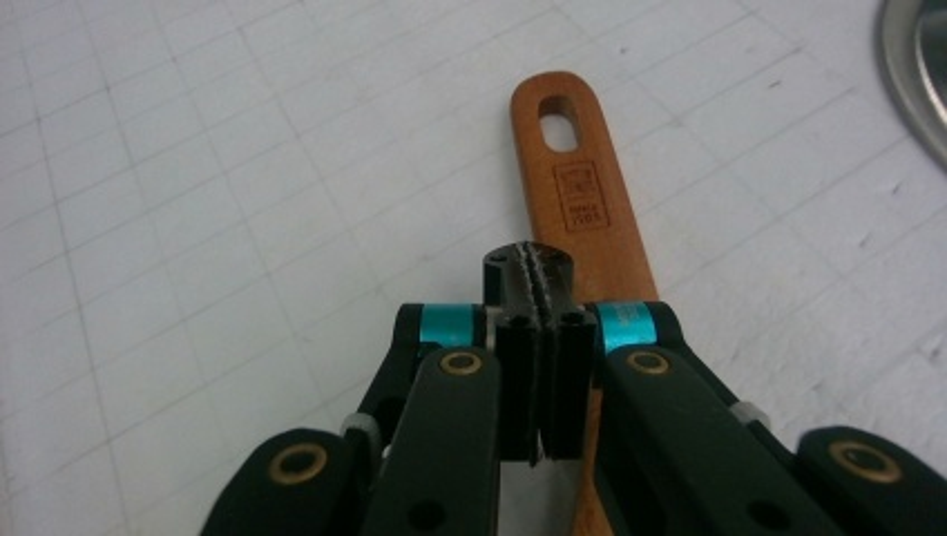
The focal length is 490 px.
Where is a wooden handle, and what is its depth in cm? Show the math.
Location: (584, 222)
Opposite edges: (527, 206), (622, 179)
Size in the image = √((622 − 527)² + (206 − 179)²) = 99 px
True size ≈ 2.5 cm
Depth = focal length × true size ÷ size in the image = 490 × 2.5 ÷ 99 = 12.4 cm
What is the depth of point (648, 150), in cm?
13.4
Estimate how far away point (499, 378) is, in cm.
6.0
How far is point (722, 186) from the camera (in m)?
0.13
